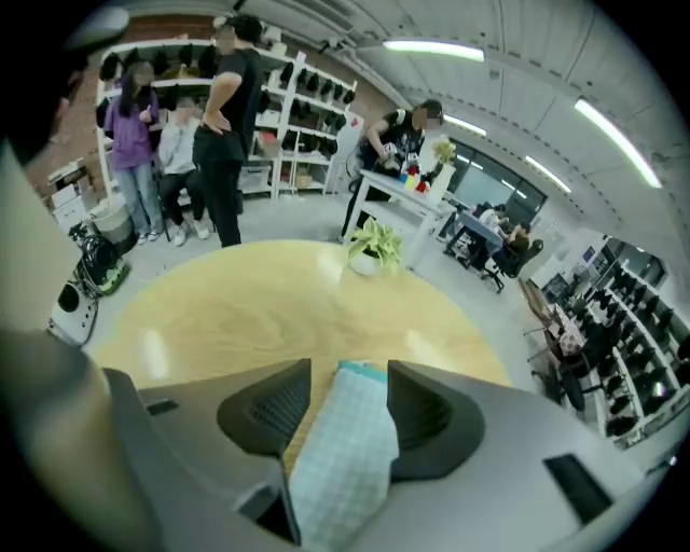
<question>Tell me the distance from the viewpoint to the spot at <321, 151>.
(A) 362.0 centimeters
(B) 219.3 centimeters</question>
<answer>B</answer>
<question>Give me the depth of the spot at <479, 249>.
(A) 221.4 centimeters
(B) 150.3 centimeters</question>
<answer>A</answer>
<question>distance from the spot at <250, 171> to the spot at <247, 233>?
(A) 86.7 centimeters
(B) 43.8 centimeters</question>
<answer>A</answer>
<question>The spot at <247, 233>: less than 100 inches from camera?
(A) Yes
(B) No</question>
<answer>A</answer>
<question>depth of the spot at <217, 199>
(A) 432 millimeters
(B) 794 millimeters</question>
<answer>B</answer>
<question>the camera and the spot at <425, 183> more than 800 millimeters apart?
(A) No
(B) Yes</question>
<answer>B</answer>
